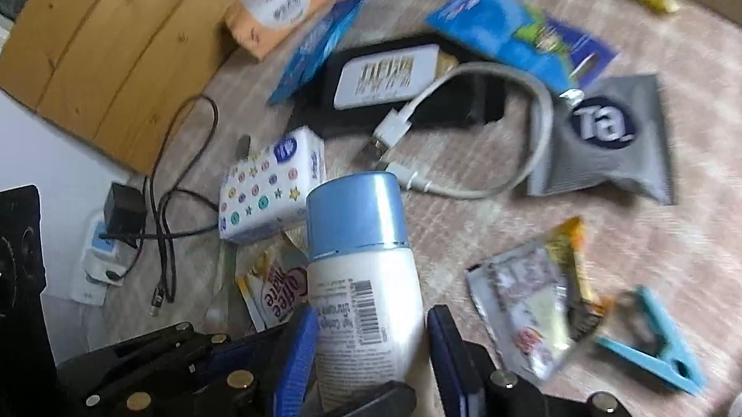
From the camera's view, is it untrue that the blue cap at [355, 213] is not to the right of the snack packet at [535, 303]?
=> No
A caption banner slides in from one edge of the photo. From which edge, bottom or top, must it come to cover the blue cap at [355, 213] before the snack packet at [535, 303]?
=> Top
For the snack packet at [535, 303] to be deleted by the crop, which half of the frame should be trimmed off, left or right?
=> Right
